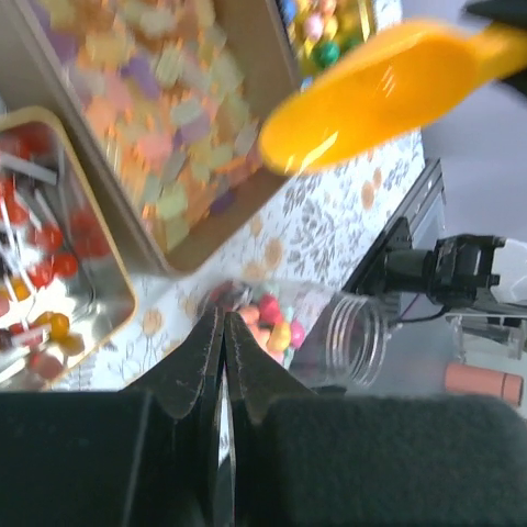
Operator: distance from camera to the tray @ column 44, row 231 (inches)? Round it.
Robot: roughly 9in
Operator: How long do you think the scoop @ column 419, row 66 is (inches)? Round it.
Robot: roughly 6in
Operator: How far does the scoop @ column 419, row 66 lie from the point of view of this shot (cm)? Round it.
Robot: roughly 22cm
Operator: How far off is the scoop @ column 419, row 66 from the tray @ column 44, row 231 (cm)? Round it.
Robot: roughly 22cm
